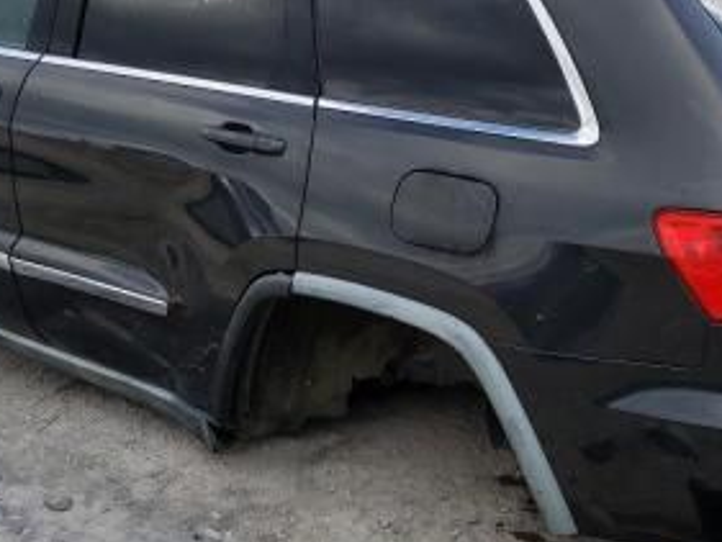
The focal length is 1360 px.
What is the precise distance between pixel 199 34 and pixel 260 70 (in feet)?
0.82

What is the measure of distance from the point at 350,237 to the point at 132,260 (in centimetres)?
80

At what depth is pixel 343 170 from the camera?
315 centimetres

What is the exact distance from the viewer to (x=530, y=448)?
303 cm

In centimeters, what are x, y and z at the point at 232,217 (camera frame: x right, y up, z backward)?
(-32, 13, -337)

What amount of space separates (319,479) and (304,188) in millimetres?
1060

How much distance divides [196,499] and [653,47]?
1.87 m

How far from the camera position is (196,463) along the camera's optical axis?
13.3ft

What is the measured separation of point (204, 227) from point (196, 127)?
254 mm

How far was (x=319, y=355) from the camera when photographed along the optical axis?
3.73 meters

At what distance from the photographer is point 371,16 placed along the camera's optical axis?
3207mm

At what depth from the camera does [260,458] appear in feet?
13.3

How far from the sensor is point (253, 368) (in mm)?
3553

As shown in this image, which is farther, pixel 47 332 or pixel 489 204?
pixel 47 332

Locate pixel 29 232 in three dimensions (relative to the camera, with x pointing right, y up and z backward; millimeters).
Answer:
(-949, 111, -3929)

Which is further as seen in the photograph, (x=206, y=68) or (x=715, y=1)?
(x=206, y=68)

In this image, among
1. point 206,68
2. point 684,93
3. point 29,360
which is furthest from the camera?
point 29,360

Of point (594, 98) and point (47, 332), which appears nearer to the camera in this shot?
point (594, 98)

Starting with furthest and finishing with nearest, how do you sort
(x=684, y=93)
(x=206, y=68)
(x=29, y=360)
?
1. (x=29, y=360)
2. (x=206, y=68)
3. (x=684, y=93)

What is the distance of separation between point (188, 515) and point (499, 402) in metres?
1.15

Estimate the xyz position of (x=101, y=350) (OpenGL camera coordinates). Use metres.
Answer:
(-0.73, -0.22, -3.87)

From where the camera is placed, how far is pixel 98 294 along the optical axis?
3761mm

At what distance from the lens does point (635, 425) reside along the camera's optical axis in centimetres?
285
